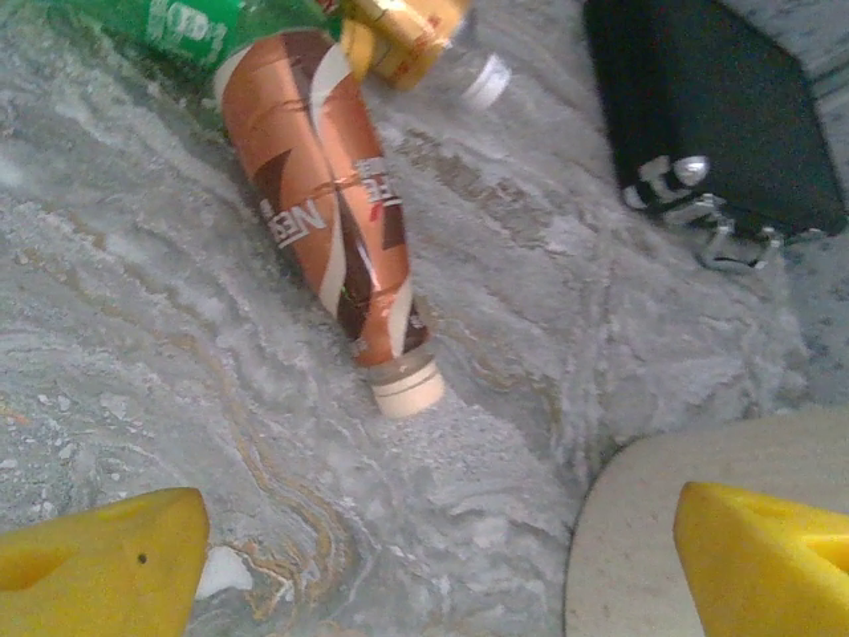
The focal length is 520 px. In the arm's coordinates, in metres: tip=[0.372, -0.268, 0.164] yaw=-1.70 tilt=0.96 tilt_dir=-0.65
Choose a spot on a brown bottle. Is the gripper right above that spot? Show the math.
Brown bottle: pixel (287, 92)
Spot straight below the gripper: (229, 509)
Error right in the image ≈ -0.013 m, ignoring height (the point only appears right of the landing spot because of the viewpoint)
Error up in the image ≈ 0.150 m
Image right, in the arm's axes = (cos(yaw), sin(yaw)) = (cos(-1.70), sin(-1.70)) = (-0.129, -0.992)
Image up, in the arm's axes = (-sin(yaw), cos(yaw)) = (0.992, -0.129)
Move = error right × image right + error up × image up = -0.013 × (-0.129, -0.992) + 0.150 × (0.992, -0.129) = (0.150, -0.006) m
New position = tip + move = (0.372, -0.268) + (0.150, -0.006) = (0.522, -0.274) m
Length of the move = √(0.150² + (-0.006)²) = 0.150 m
Lined up (within 0.02 m)? 0.150 ≥ 0.02, so no
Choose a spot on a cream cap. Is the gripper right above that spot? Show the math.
Cream cap: pixel (405, 397)
Spot straight below the gripper: (229, 509)
Error right in the image ≈ 0.063 m
Error up in the image ≈ 0.046 m
Image right, in the arm's axes = (cos(yaw), sin(yaw)) = (cos(-1.70), sin(-1.70)) = (-0.129, -0.992)
Image up, in the arm's axes = (-sin(yaw), cos(yaw)) = (0.992, -0.129)
Move = error right × image right + error up × image up = 0.063 × (-0.129, -0.992) + 0.046 × (0.992, -0.129) = (0.038, -0.068) m
New position = tip + move = (0.372, -0.268) + (0.038, -0.068) = (0.410, -0.336) m
Length of the move = √(0.038² + (-0.068)²) = 0.078 m
Lined up (within 0.02 m)? 0.078 ≥ 0.02, so no
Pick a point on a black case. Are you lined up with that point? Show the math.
Black case: pixel (714, 132)
Spot straight below the gripper: (229, 509)
Error right in the image ≈ 0.299 m
Error up in the image ≈ 0.264 m
Image right, in the arm's axes = (cos(yaw), sin(yaw)) = (cos(-1.70), sin(-1.70)) = (-0.129, -0.992)
Image up, in the arm's axes = (-sin(yaw), cos(yaw)) = (0.992, -0.129)
Move = error right × image right + error up × image up = 0.299 × (-0.129, -0.992) + 0.264 × (0.992, -0.129) = (0.223, -0.331) m
New position = tip + move = (0.372, -0.268) + (0.223, -0.331) = (0.595, -0.599) m
Length of the move = √(0.223² + (-0.331)²) = 0.399 m
Lined up (within 0.02 m)? 0.399 ≥ 0.02, so no
